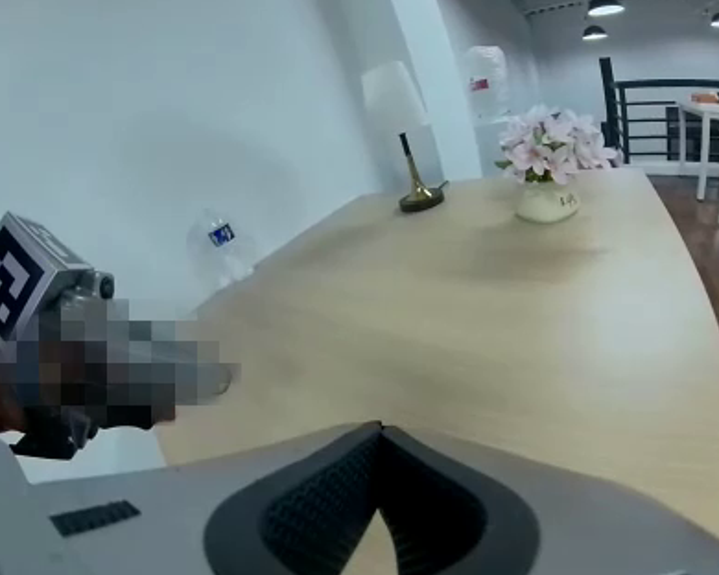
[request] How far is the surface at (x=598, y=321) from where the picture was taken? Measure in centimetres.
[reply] 23.6 cm
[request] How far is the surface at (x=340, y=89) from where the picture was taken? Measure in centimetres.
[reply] 101.8 cm
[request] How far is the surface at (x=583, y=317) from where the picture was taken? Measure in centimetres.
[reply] 24.9 cm
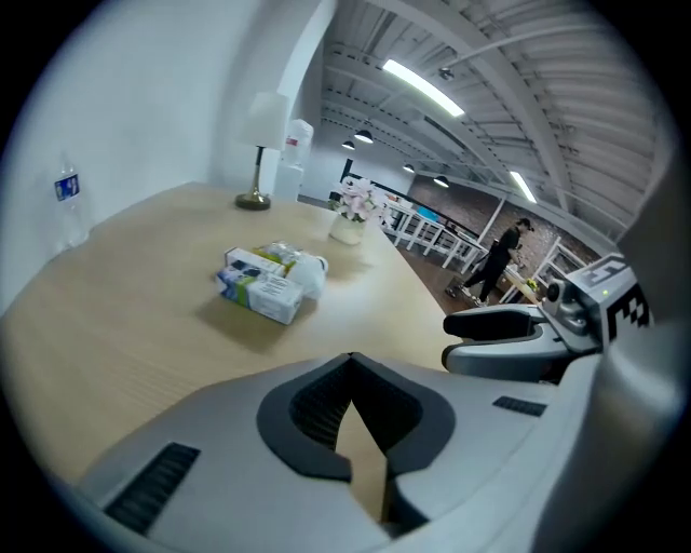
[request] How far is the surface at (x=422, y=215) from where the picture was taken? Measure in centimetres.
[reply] 295.6 cm
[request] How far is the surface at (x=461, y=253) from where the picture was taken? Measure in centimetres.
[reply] 429.2 cm
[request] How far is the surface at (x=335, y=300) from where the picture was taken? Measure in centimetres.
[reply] 29.4 cm
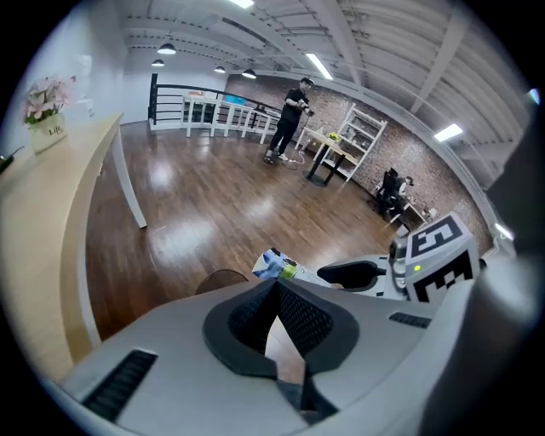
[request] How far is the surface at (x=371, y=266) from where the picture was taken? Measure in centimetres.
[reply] 14.8 cm
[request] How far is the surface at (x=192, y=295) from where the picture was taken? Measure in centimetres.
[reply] 57.0 cm
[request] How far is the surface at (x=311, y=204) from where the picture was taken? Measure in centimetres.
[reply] 166.1 cm
